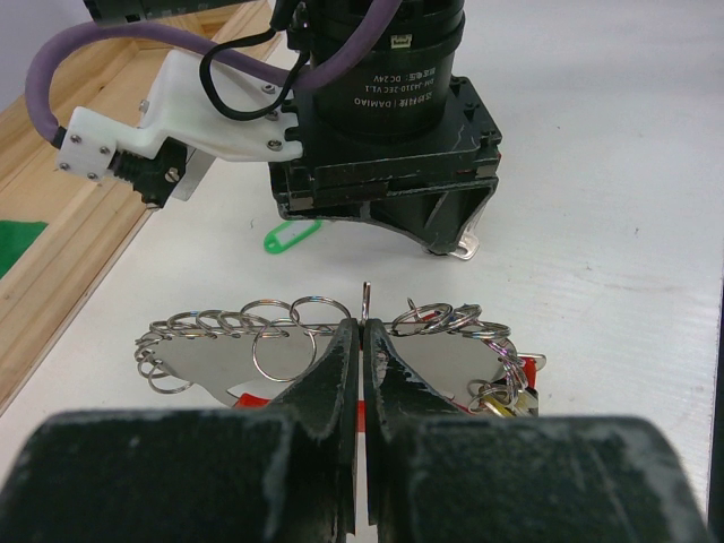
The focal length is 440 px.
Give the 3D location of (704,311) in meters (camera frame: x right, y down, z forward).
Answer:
(0.173, 0.021, 0.225)

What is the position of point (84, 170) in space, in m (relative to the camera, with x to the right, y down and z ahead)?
(-0.106, -0.037, 0.163)

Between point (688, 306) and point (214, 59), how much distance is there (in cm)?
25.3

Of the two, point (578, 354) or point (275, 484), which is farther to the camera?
point (578, 354)

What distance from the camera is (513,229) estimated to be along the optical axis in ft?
0.928

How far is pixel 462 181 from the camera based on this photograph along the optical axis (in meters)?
0.193

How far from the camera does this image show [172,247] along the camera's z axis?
0.354 metres

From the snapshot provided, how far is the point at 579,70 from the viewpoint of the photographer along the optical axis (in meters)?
0.354

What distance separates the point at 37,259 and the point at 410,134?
28.5 cm

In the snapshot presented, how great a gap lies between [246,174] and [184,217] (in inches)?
2.49

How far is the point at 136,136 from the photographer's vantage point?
16.0 cm

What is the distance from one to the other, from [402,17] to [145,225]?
0.318 metres

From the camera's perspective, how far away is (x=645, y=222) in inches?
10.33

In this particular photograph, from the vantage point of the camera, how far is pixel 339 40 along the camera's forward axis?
0.145m

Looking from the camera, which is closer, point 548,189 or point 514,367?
point 514,367

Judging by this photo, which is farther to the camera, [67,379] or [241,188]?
[241,188]

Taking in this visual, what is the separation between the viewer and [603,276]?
24.9 cm
